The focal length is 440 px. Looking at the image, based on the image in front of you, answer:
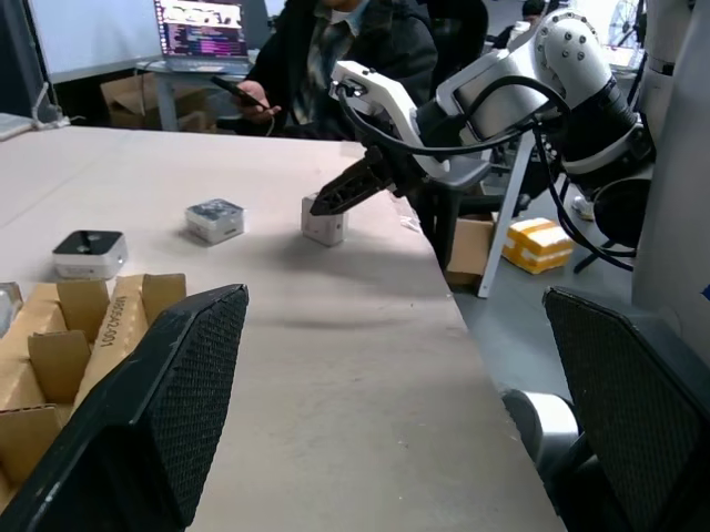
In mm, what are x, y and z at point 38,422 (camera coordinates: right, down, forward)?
(-125, 61, 170)

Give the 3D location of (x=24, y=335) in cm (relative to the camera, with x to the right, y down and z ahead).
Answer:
(-16.5, 3.4, 21.6)

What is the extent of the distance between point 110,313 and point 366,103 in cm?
22.9

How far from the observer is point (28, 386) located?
0.20 meters

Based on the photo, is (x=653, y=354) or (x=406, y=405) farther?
(x=406, y=405)

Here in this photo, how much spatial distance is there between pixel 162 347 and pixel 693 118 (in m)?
0.25

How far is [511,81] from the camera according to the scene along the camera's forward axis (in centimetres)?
29.9

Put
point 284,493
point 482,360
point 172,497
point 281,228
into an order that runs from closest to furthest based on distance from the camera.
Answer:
point 172,497 → point 284,493 → point 482,360 → point 281,228

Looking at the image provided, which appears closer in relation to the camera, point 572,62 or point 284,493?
point 284,493

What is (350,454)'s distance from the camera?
21.8 centimetres

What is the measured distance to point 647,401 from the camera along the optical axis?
68 mm

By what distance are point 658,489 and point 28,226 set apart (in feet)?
1.57

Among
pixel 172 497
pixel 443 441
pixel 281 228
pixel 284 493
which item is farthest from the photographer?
pixel 281 228

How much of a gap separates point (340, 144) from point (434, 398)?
1.764 ft

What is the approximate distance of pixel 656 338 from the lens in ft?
0.23

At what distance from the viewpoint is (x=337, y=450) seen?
22.0 centimetres

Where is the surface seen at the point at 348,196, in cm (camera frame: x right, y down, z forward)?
(-0.5, -6.1, 37.4)

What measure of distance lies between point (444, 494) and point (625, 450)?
15.1 centimetres

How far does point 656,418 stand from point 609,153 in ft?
1.02

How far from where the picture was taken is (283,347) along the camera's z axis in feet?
0.93

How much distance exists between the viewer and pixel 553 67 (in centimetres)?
30.3

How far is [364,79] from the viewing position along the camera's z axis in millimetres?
325

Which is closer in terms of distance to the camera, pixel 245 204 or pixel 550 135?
pixel 550 135
